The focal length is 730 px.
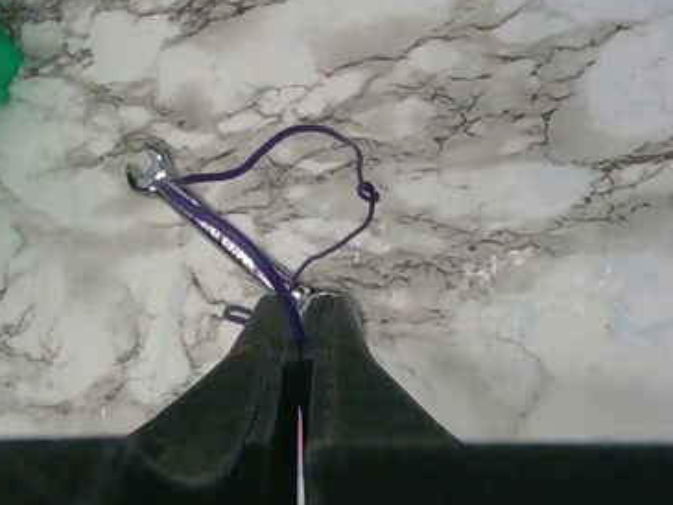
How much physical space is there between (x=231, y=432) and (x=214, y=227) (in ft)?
0.827

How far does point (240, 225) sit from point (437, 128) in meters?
0.099

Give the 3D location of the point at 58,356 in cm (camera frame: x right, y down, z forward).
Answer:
(-14.0, 5.2, 36.7)

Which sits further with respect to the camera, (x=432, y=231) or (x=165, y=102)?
(x=165, y=102)

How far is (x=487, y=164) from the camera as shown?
271mm

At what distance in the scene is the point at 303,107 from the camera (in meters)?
0.315

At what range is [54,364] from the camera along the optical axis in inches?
14.45

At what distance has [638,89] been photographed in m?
0.248

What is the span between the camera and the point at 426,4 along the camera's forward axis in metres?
0.292

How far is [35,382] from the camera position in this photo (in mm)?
372

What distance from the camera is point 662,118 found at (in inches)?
9.59

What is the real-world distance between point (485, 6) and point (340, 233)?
10.7 cm

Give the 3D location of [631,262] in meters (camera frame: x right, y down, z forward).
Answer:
(0.099, 0.003, 0.243)

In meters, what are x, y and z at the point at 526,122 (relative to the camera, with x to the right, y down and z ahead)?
(0.070, -0.048, 0.266)

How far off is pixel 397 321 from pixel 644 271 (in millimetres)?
91

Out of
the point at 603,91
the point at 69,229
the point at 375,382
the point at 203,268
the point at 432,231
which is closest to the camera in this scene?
the point at 375,382

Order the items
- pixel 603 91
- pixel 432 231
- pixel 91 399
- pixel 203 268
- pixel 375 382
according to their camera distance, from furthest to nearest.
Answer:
pixel 91 399
pixel 203 268
pixel 432 231
pixel 603 91
pixel 375 382

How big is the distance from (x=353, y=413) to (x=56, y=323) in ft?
1.049

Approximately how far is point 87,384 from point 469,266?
0.654 ft

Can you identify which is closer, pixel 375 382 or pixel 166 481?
pixel 166 481

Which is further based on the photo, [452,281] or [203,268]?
[203,268]

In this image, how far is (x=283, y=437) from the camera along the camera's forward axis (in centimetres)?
8.1

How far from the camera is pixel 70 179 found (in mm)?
379
